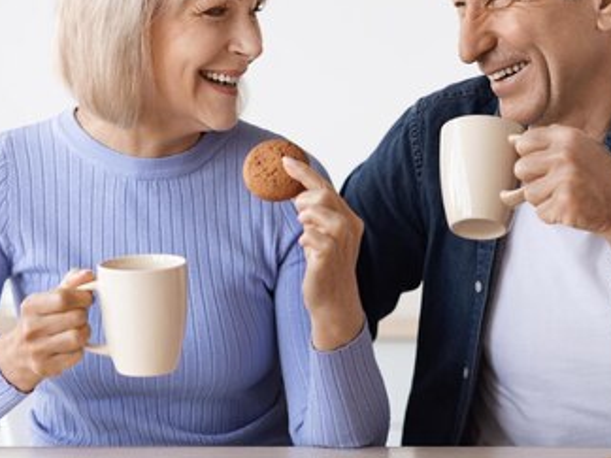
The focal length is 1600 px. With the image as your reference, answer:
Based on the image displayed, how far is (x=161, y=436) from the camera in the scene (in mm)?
1962

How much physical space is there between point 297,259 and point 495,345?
11.3 inches

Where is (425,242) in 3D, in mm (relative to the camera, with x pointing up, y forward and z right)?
(-18, 2160, 162)

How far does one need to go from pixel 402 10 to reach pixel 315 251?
5.58 feet

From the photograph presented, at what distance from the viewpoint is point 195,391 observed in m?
1.95

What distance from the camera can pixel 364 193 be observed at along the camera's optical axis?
2166 millimetres

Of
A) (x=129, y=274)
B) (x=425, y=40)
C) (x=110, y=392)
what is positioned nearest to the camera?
(x=129, y=274)

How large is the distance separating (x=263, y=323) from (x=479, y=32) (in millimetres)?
445

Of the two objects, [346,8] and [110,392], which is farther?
[346,8]

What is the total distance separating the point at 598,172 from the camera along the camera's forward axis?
1.64m

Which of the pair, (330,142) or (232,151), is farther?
(330,142)

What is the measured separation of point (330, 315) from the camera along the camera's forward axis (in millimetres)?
1795

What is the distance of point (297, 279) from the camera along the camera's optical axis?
195 cm

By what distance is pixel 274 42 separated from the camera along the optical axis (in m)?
3.38

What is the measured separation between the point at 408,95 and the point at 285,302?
149cm

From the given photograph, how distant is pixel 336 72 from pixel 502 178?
1773 millimetres

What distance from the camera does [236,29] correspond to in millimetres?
1927

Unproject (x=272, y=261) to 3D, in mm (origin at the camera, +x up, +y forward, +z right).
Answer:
(-39, 1970, -40)

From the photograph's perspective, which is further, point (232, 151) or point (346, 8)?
point (346, 8)

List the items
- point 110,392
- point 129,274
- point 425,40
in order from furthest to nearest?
point 425,40
point 110,392
point 129,274

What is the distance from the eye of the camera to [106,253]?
1.96 metres

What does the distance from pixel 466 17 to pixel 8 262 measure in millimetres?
636

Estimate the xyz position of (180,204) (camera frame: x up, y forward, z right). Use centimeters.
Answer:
(3, 198, -15)
